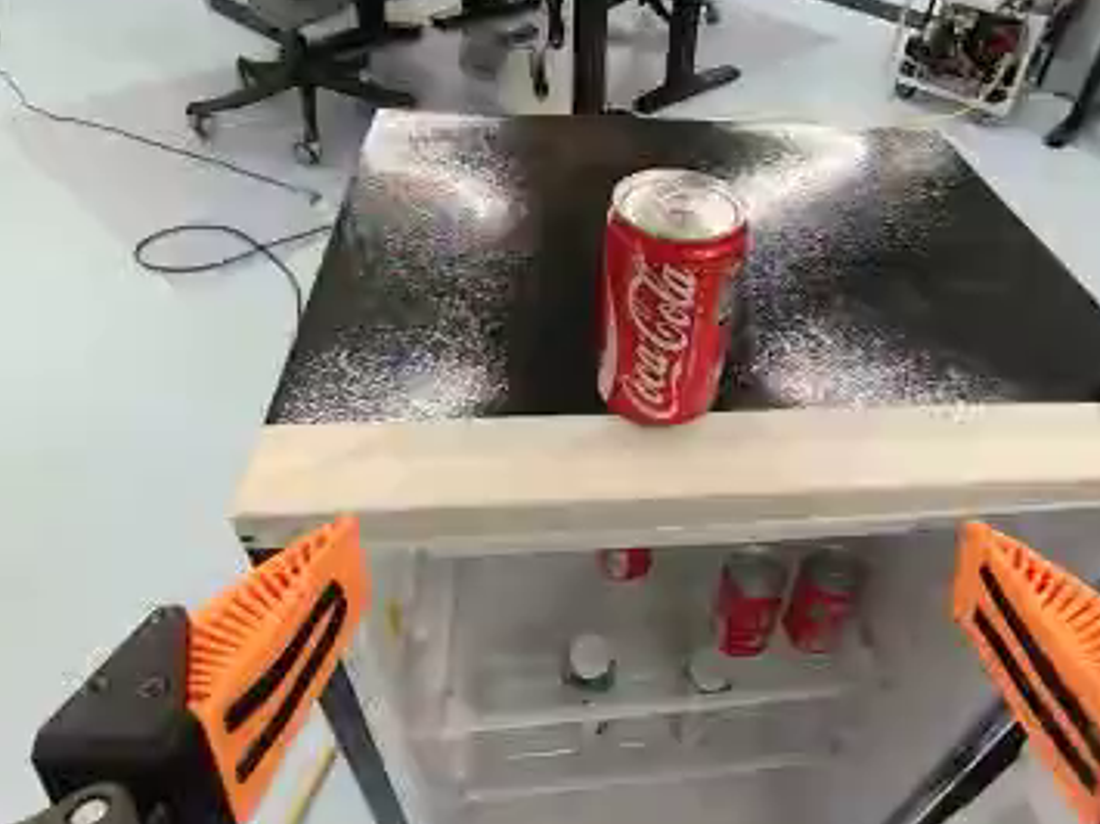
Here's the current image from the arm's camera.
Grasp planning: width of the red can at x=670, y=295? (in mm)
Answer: 52 mm
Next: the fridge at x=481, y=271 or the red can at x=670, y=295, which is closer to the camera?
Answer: the red can
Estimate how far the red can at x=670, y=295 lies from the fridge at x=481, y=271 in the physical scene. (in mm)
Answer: 171 mm
